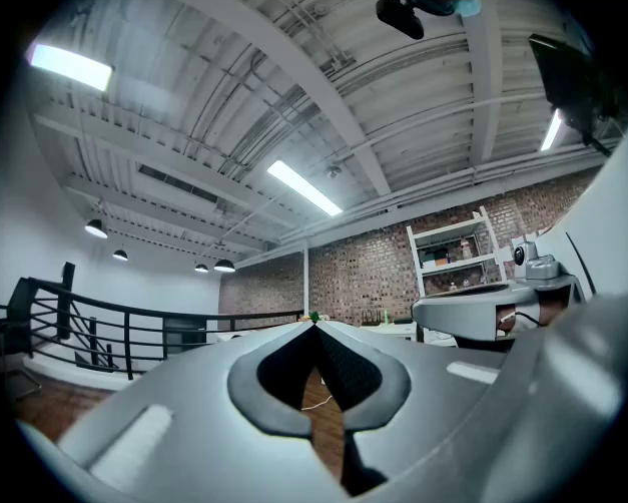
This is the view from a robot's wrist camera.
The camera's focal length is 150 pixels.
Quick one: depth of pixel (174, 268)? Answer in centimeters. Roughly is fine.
430 cm
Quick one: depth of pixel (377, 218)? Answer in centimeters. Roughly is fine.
268 cm
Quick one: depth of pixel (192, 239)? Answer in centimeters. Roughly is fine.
433 cm
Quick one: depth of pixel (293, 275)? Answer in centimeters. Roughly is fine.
370 cm
